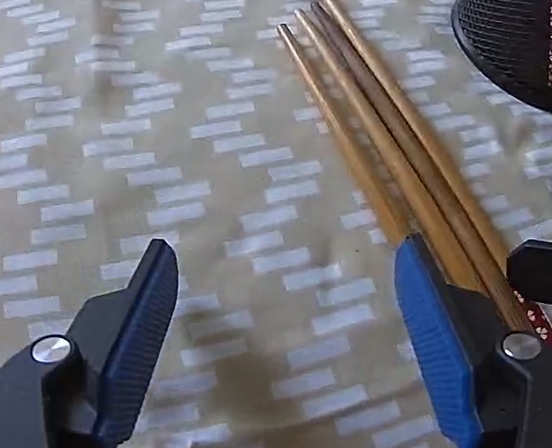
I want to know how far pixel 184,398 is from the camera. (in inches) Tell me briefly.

Close to 4.7 in.

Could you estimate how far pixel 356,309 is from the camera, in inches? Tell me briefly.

5.3 in or so.

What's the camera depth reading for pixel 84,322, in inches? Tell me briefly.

It's roughly 3.5 in from the lens.

